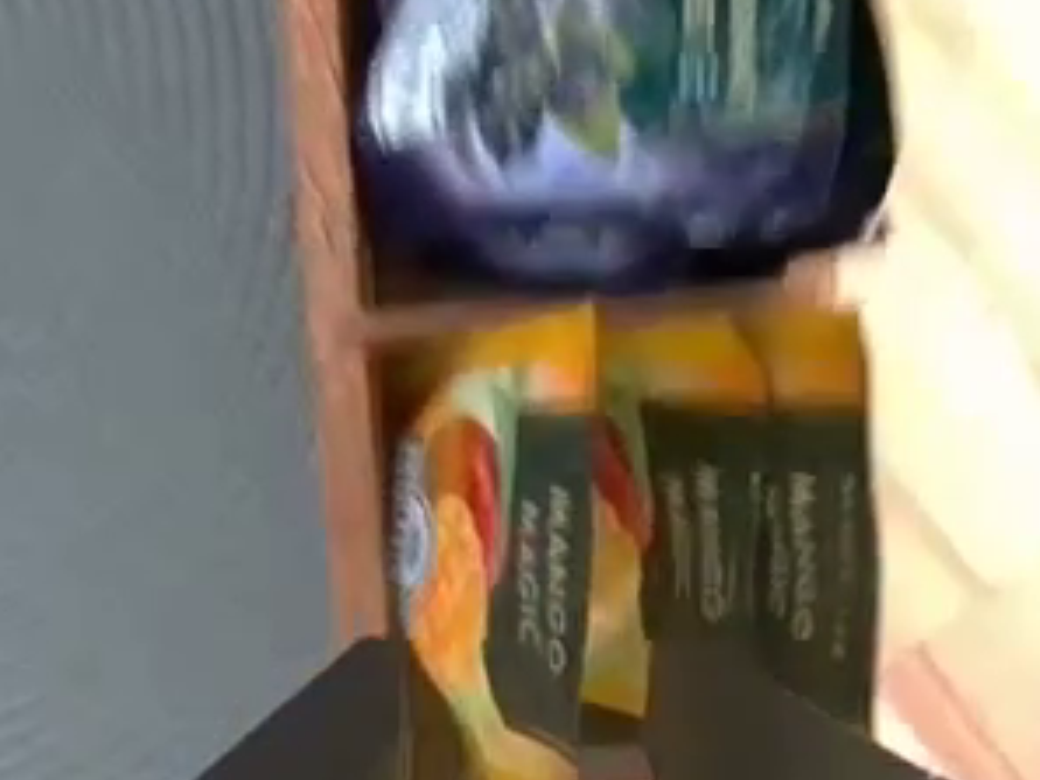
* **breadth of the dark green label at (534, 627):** 1 centimeter
